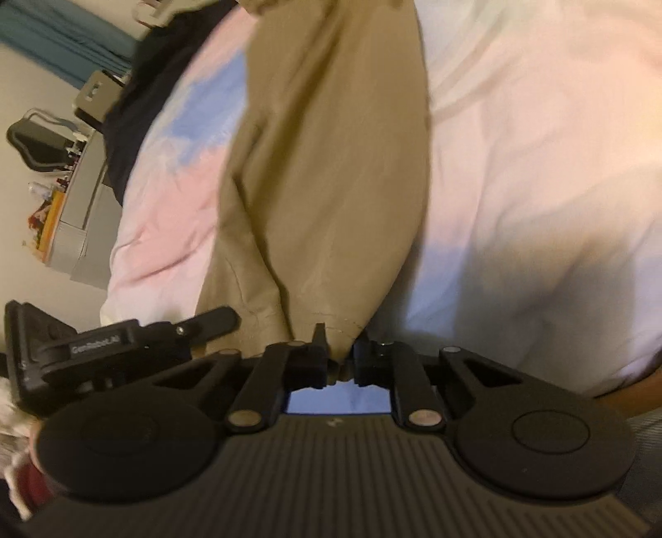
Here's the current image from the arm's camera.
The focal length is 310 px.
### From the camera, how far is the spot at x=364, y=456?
Depth: 1.9 in.

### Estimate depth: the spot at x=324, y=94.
7.8 in.

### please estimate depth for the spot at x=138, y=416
Looks like 2.0 in.

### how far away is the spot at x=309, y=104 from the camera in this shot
Looks like 8.2 in.

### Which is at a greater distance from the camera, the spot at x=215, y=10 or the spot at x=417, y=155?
The spot at x=215, y=10 is more distant.

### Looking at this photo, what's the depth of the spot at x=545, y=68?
The depth is 4.9 in.

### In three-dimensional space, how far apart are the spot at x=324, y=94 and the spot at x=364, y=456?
Approximately 8.5 in.

